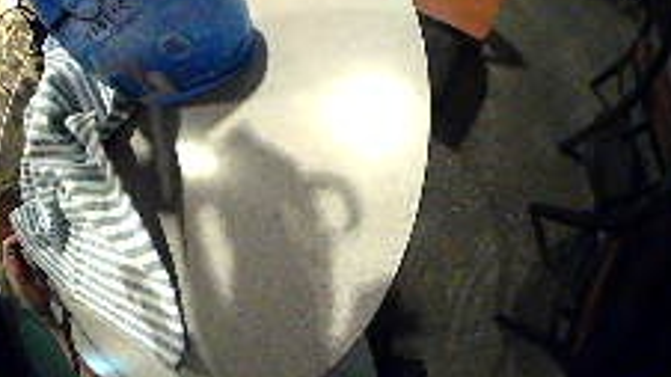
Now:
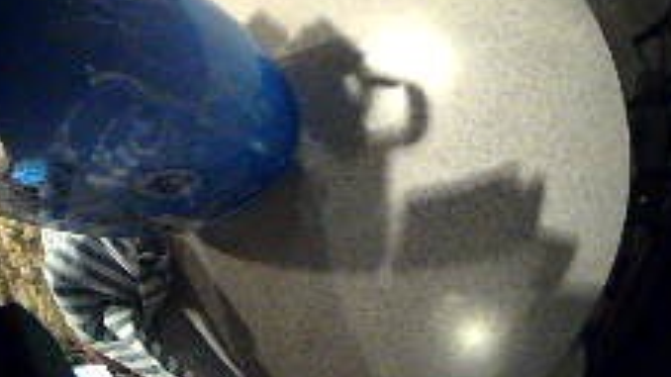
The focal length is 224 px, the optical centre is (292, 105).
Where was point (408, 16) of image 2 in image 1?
out of view
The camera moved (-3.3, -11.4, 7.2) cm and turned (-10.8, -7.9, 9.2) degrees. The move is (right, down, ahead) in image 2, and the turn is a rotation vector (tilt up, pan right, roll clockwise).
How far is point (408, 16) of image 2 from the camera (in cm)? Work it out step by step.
Match in image 1: out of view, so can't triangulate
Estimated depth ~ 6.4 cm
